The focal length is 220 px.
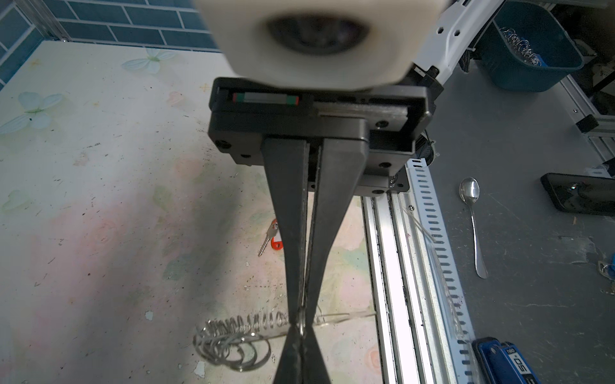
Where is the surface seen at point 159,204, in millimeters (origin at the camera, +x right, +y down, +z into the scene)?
(-222, -2, 340)

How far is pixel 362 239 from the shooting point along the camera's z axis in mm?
341

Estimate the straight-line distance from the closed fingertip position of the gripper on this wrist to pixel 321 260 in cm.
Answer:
2.9

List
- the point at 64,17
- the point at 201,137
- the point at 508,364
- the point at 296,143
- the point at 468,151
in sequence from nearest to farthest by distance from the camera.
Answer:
the point at 296,143
the point at 508,364
the point at 201,137
the point at 468,151
the point at 64,17

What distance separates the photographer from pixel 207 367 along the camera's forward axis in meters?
0.259

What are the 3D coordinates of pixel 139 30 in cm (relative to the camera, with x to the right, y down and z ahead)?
(-38.5, -39.4, 51.7)

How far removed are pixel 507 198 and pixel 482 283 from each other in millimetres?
173

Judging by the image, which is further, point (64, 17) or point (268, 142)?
point (64, 17)

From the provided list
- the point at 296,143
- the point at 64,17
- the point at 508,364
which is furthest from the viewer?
the point at 64,17

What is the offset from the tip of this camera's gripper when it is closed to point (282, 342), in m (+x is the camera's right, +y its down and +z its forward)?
(-0.023, 0.112, 0.180)

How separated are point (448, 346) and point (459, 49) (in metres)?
0.355

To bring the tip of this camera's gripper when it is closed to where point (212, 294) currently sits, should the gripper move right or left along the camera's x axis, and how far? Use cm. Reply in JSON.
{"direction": "left", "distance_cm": 11.9}

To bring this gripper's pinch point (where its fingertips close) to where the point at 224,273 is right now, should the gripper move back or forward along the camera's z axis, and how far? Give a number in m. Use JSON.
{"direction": "forward", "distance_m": 0.209}

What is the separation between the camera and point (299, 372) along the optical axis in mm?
67

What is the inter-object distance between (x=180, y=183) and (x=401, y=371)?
1.346 ft

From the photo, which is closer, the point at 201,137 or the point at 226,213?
the point at 226,213

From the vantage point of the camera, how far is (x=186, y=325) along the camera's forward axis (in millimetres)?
276

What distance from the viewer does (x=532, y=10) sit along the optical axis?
1.818ft

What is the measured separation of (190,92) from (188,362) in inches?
17.52

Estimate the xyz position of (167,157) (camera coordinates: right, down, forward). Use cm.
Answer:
(-23.2, -7.8, 37.5)

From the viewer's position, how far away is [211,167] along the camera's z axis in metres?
0.373

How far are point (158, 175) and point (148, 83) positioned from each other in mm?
220

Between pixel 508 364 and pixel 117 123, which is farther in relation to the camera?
pixel 117 123

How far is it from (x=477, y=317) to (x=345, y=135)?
0.365 metres

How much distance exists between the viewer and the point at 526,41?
0.567 meters

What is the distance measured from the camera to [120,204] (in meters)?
0.336

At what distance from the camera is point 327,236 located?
0.307 feet
